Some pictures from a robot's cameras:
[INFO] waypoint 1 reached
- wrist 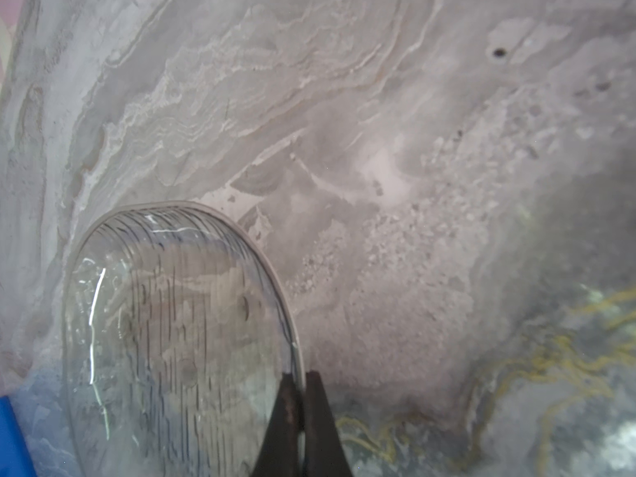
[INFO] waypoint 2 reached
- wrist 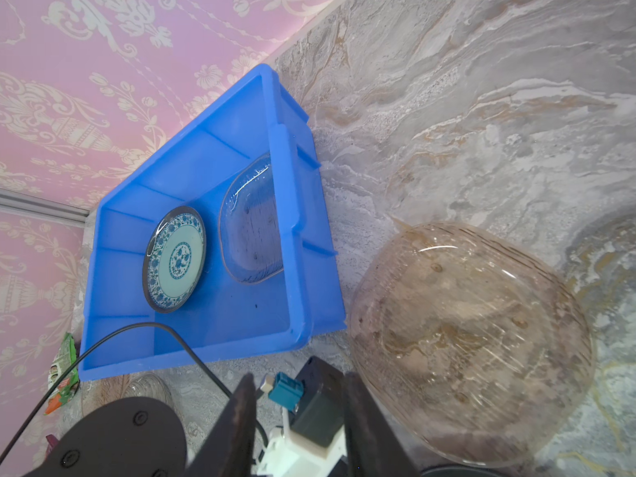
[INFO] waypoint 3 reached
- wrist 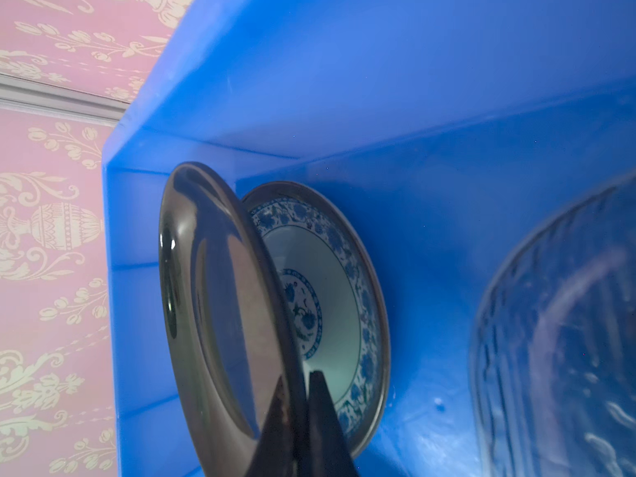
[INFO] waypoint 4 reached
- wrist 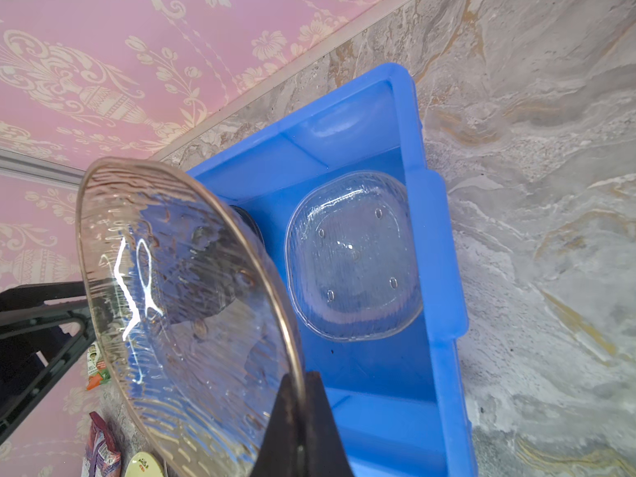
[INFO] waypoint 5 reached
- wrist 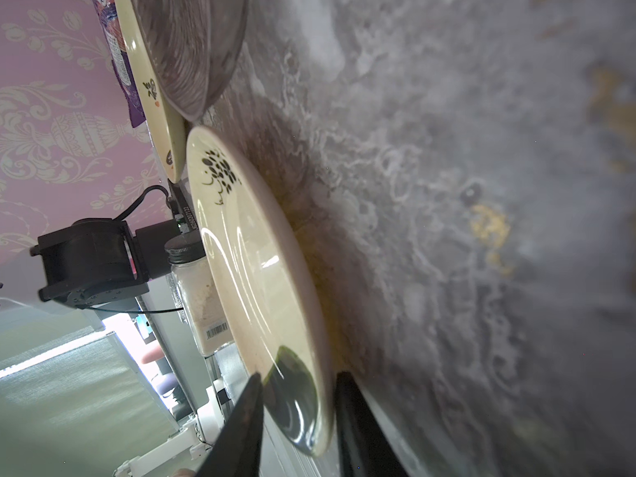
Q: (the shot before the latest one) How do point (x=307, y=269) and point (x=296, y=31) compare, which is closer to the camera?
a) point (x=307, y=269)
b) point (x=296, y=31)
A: a) point (x=307, y=269)
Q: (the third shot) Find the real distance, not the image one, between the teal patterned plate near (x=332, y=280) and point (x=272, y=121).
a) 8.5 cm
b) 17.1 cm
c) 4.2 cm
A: a) 8.5 cm
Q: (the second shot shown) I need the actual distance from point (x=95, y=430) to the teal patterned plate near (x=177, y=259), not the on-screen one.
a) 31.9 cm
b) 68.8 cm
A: a) 31.9 cm
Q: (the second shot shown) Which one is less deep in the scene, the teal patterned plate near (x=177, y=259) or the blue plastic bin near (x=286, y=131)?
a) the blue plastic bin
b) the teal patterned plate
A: a) the blue plastic bin
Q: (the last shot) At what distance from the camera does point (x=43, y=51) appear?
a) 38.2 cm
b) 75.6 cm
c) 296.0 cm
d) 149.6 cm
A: a) 38.2 cm
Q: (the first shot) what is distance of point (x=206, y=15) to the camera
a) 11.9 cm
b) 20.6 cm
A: a) 11.9 cm
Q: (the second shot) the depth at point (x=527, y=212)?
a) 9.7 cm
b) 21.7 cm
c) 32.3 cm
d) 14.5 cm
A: b) 21.7 cm
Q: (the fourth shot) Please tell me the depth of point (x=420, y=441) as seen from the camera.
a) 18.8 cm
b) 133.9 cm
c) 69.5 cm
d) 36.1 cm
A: a) 18.8 cm
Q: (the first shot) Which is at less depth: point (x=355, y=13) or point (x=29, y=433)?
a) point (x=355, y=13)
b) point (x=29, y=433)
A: a) point (x=355, y=13)
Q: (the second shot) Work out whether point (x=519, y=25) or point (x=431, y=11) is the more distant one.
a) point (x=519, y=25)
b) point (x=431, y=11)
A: b) point (x=431, y=11)
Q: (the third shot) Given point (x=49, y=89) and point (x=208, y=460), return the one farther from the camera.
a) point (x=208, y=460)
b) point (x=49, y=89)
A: b) point (x=49, y=89)
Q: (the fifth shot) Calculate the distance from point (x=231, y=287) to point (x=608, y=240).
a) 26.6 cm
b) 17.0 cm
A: b) 17.0 cm
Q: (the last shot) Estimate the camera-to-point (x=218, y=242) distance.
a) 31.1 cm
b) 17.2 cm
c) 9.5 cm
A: b) 17.2 cm
